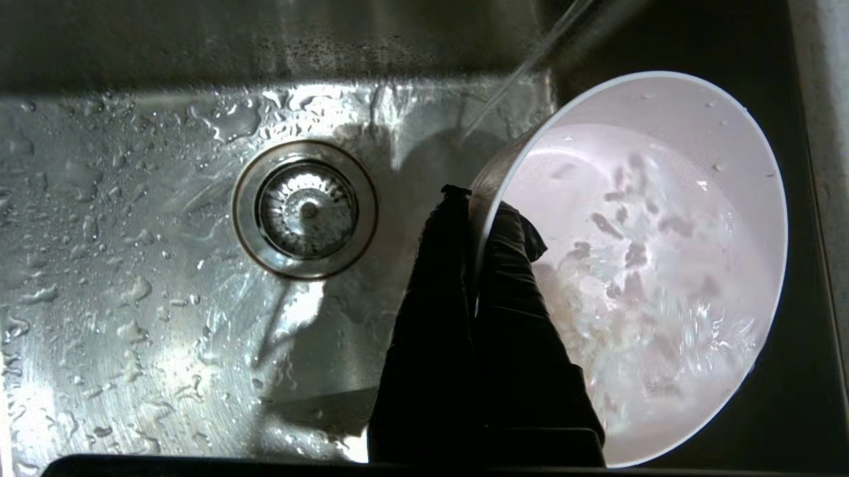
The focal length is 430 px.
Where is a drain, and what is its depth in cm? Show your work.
Pixel: (305, 201)
Edge pixels: (233, 210), (375, 210)
Span in pixels = 375 - 233 = 142 px
Actual span ~ 11.9 cm
Depth = focal length * actual span / span in pixels = 430 * 11.9 / 142 = 36.0 cm
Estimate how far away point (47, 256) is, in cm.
33.2
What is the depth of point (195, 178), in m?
0.35
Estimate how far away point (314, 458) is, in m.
0.37
